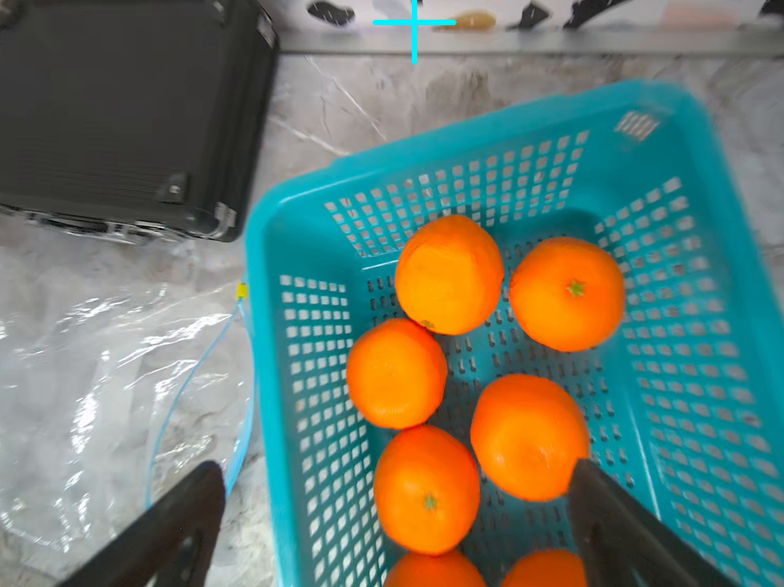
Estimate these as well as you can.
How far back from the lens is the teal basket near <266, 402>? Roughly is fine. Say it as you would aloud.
two hundred two millimetres
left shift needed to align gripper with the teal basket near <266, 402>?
yes
